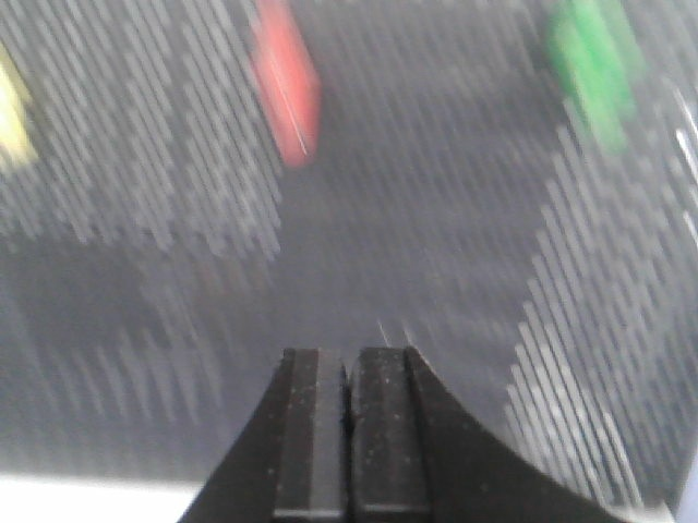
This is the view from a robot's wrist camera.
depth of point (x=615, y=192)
The depth is 31.9cm.
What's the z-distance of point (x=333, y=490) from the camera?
Looks like 7.0cm.
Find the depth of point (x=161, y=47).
The camera is 30.8cm from point (x=161, y=47).
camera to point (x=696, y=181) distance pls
Approximately 31.4cm.
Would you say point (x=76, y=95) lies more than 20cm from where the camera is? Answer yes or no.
Yes
